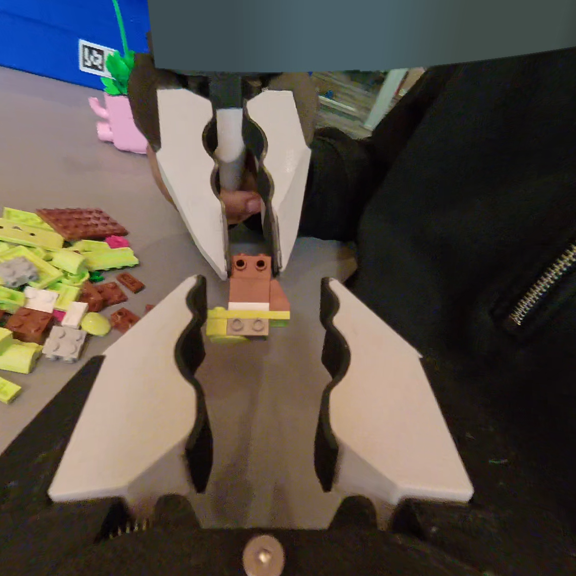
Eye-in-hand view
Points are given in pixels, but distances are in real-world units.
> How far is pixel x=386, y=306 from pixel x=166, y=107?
approx. 17.4 cm
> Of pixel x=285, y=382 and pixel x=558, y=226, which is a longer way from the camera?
pixel x=285, y=382
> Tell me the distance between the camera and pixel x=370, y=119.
approx. 383.3 cm
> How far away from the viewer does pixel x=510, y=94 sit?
approx. 21.3 cm
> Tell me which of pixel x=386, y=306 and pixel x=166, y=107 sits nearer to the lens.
pixel x=166, y=107
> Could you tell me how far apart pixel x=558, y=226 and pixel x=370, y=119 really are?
approx. 408.6 cm
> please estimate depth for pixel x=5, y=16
approx. 35.8 cm
